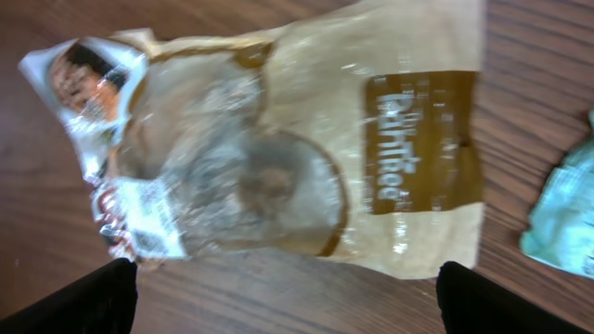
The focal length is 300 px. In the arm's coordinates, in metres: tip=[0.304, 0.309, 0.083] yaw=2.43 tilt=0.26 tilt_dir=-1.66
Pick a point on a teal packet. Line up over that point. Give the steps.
Teal packet: at (558, 240)
Going straight down, the gripper lands at: (314, 204)
Offset right in the image ≈ 0.121 m
Offset up in the image ≈ -0.013 m
Image right, in the arm's axes = (cos(yaw), sin(yaw)) = (cos(2.43), sin(2.43)) = (-0.757, 0.653)
Image up, in the arm's axes = (-sin(yaw), cos(yaw)) = (-0.653, -0.757)
Move = offset right × image right + offset up × image up = 0.121 × (-0.757, 0.653) + (-0.013) × (-0.653, -0.757) = (-0.083, 0.089) m
New position = tip + move = (0.304, 0.309) + (-0.083, 0.089) = (0.221, 0.398) m
Distance to move = √((-0.083)² + 0.089²) = 0.122 m
Lined up to begin with (within 0.02 m)? 0.122 ≥ 0.02, so no
